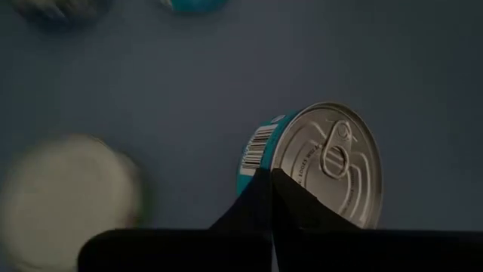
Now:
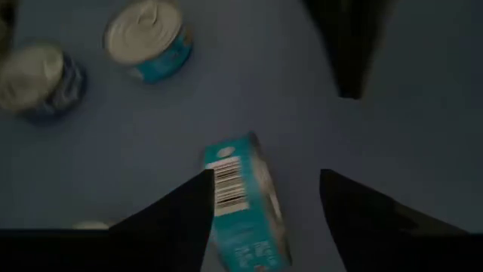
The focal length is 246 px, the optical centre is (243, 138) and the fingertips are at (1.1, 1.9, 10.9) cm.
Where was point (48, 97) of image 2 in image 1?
[62, 2]
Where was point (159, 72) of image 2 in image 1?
[192, 2]
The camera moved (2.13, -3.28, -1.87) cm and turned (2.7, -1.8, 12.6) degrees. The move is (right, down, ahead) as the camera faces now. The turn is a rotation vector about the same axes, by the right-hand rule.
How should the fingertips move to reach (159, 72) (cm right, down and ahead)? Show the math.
Match in image 1: (192, 2)
Lens distortion: small
With the camera's turn undone = (192, 2) rotated by (-2.7, 1.8, -12.6) degrees = (175, 31)
Parallax in y = 31 - 72 = -41 px
Pixels from centre = 31 - 138 = -107 px
Depth = (focal length × move down - pixels from centre × move ahead) / parallax = (246 × (-3.28) - (-107) × (-1.87)) / (-41) = (-806.88 - 200.09) / (-41) = -1006.97 / (-41) = 24.6 cm
Right of the camera = (x - centre x) × depth / focal length = (159 - 243) × 24.6 / 246 = -8.4 cm
Down from the camera = (y - centre y) × depth / focal length = (72 - 138) × 24.6 / 246 = -6.6 cm
Offset = (right, down, depth) - fingertips = (-8.4, -6.6, 24.6) - (1.1, 1.9, 10.9) = (-9.5, -8.5, 13.7) cm
Would the fingertips close on that exact spot? no
